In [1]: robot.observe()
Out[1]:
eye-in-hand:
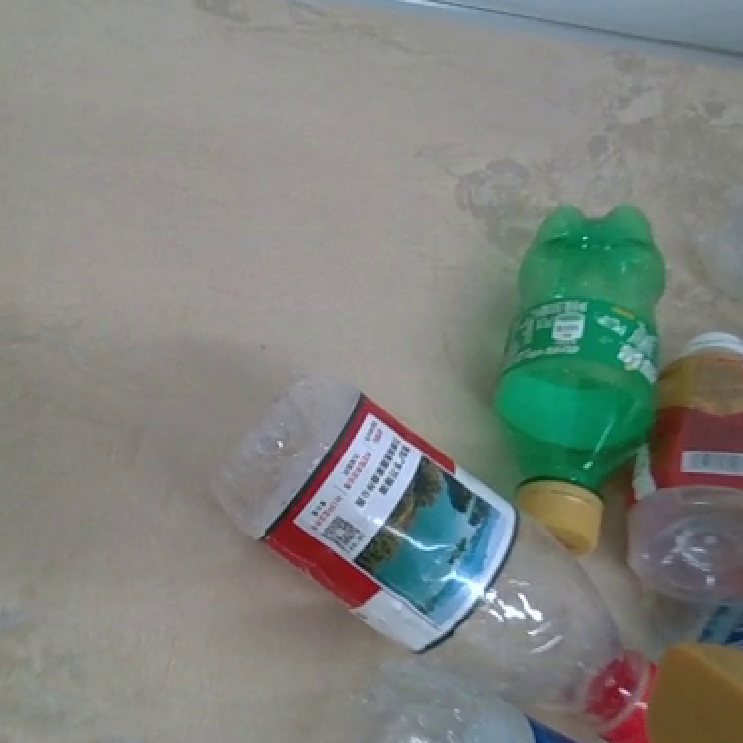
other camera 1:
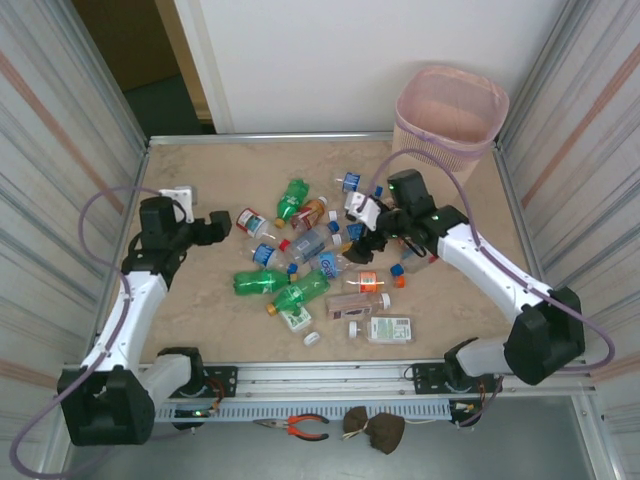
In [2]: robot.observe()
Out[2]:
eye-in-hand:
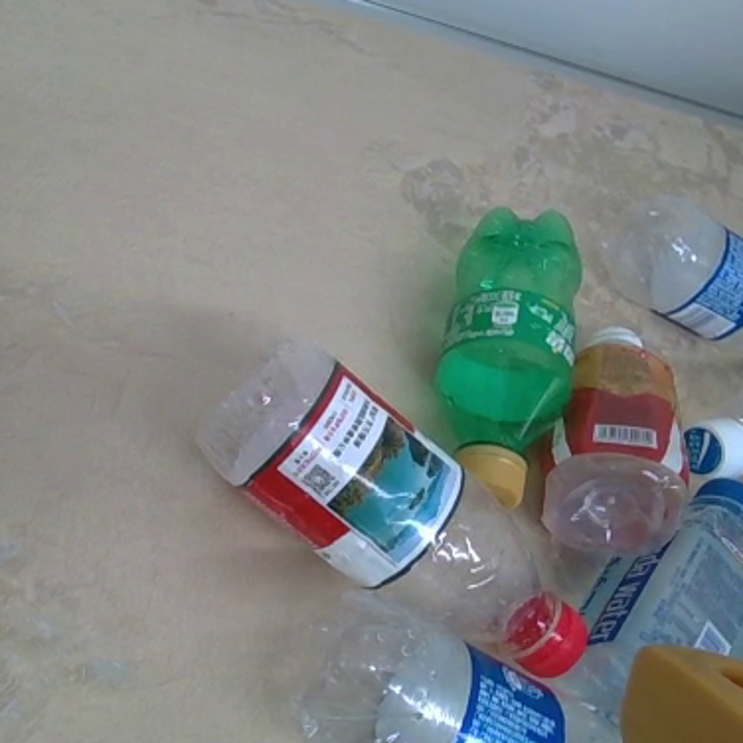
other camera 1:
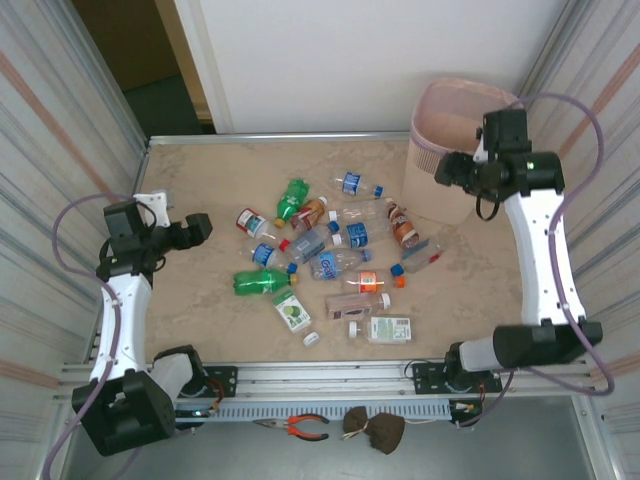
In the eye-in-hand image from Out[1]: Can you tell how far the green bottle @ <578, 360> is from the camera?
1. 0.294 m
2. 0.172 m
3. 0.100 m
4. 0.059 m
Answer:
1. 0.294 m
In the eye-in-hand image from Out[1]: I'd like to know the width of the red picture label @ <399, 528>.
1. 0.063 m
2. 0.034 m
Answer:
1. 0.063 m
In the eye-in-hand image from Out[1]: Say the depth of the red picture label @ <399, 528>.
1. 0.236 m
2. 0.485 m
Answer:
1. 0.236 m
